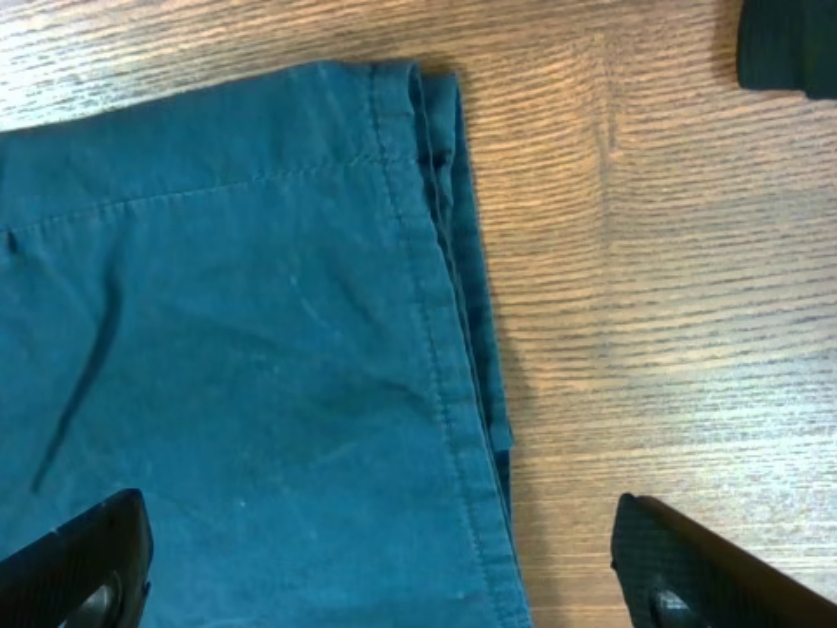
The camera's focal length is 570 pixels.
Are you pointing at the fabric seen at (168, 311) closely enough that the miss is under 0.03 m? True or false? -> false
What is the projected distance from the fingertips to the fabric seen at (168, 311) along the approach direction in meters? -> 0.094 m
